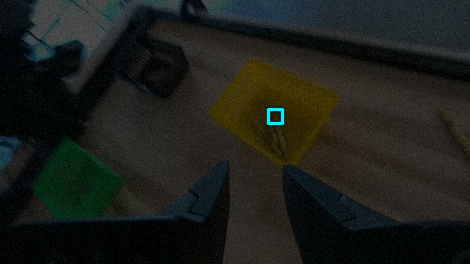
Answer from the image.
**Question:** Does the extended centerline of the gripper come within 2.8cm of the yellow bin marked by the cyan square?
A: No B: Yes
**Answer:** A

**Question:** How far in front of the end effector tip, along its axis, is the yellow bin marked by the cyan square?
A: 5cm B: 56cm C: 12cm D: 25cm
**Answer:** D

